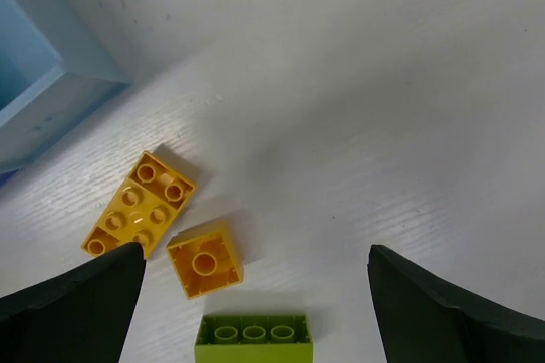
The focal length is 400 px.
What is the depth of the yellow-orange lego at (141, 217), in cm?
20.3
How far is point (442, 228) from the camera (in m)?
0.226
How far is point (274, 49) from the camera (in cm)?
20.2
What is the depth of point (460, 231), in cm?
22.7
